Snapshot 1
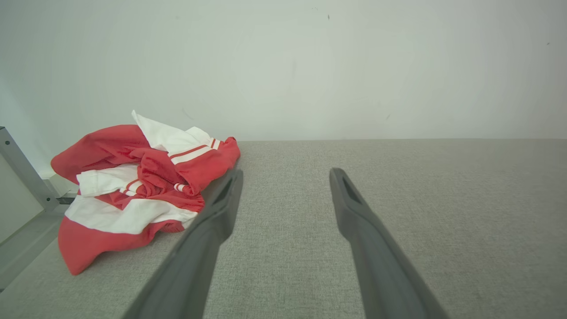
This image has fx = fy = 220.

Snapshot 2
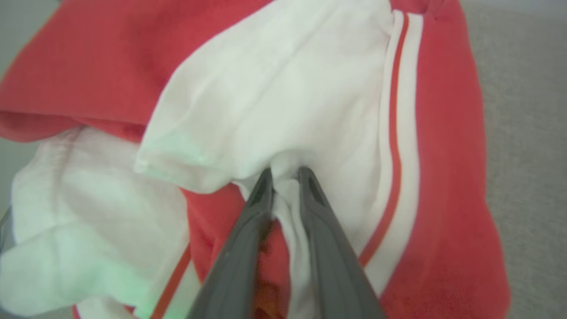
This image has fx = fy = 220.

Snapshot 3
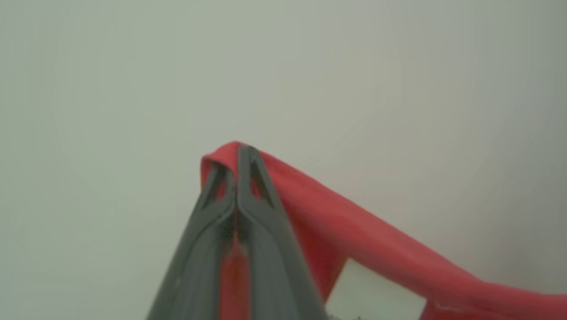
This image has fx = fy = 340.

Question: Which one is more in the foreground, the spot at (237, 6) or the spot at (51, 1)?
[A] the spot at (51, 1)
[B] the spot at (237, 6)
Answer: A

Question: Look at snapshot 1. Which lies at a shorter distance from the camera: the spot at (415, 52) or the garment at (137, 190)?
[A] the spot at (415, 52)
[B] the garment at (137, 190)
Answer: B

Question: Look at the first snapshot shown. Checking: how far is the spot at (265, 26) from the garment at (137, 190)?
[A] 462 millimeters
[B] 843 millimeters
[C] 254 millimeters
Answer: A

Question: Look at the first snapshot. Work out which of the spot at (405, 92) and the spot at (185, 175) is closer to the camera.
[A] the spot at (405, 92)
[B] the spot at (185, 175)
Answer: B

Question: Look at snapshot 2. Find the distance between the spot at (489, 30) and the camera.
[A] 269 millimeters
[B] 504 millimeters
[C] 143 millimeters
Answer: C

